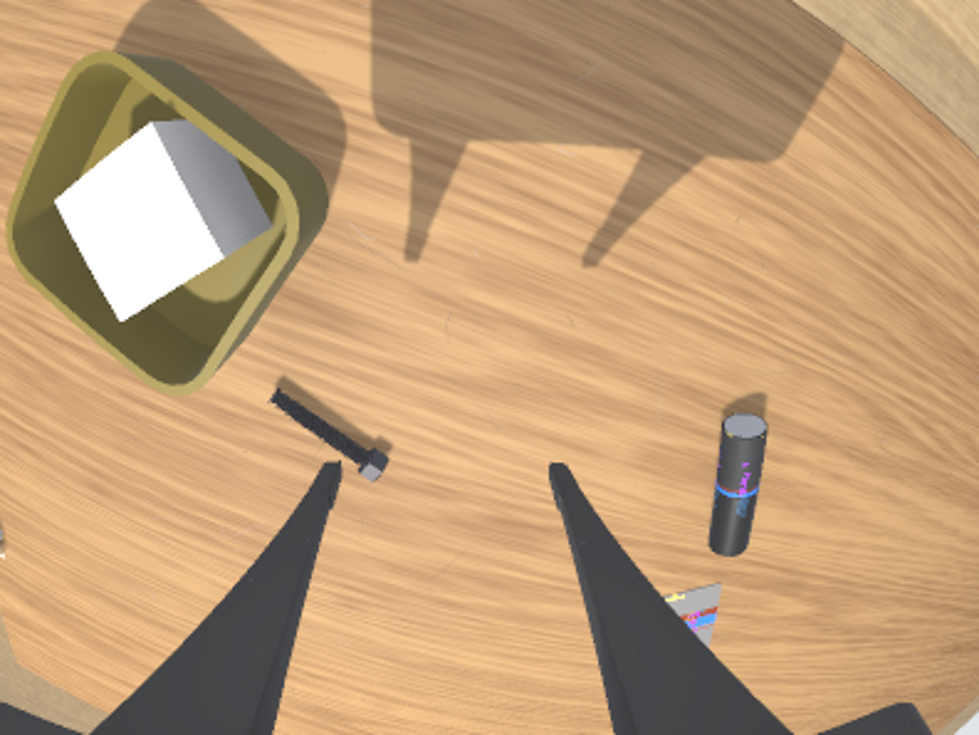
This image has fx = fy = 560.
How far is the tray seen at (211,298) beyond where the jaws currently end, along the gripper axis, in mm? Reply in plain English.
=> The along-axis distance from the fingertips to the tray seen at (211,298) works out to 72 mm.
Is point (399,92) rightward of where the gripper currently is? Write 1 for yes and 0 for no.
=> 0
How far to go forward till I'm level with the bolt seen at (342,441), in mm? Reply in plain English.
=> To be level with the bolt seen at (342,441), the gripper must still advance 68 mm.
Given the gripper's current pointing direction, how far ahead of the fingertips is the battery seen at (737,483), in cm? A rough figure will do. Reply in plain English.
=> Measured along the approach axis, the fingertips are short of the battery seen at (737,483) by 5 cm.
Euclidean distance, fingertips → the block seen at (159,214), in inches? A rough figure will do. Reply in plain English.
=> Right now, the block seen at (159,214) is 4 in from the gripper tips.
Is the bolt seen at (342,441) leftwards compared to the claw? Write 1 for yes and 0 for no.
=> 1
